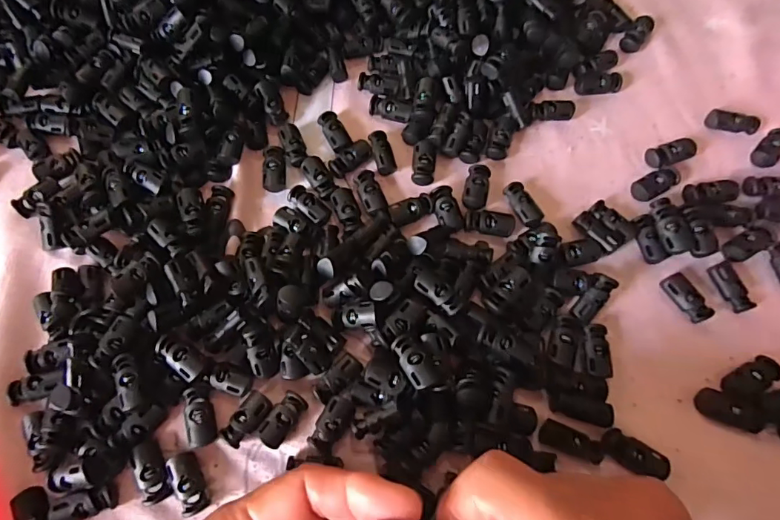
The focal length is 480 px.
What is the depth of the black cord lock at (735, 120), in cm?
30.6
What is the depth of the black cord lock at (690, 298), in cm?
25.9
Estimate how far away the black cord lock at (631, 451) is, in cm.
22.7
